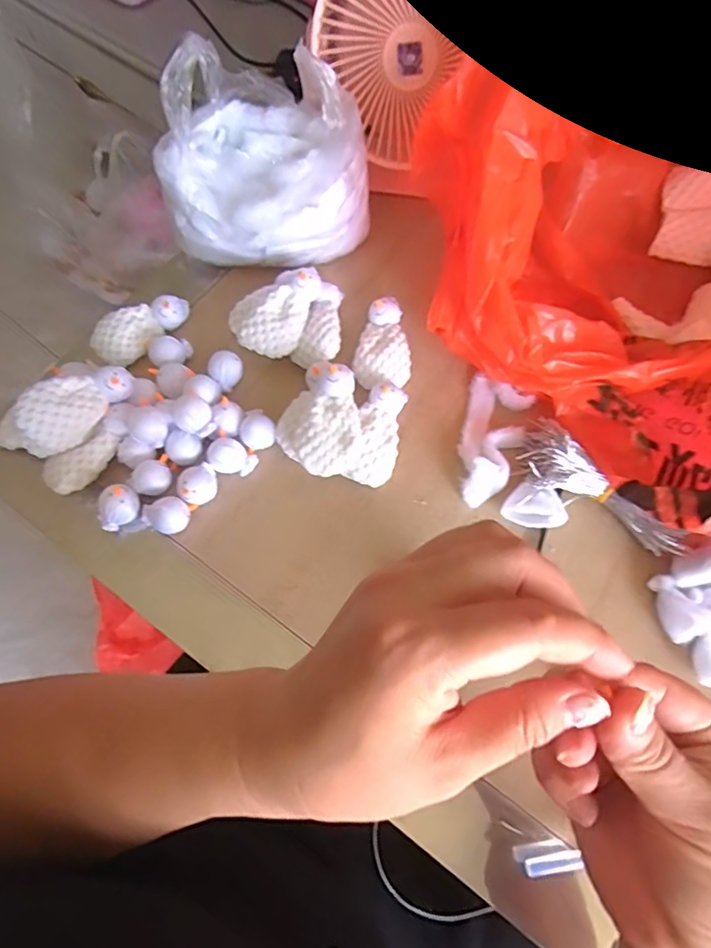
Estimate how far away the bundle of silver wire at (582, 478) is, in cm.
35.5
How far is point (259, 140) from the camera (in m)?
0.332
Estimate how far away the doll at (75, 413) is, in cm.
35.0
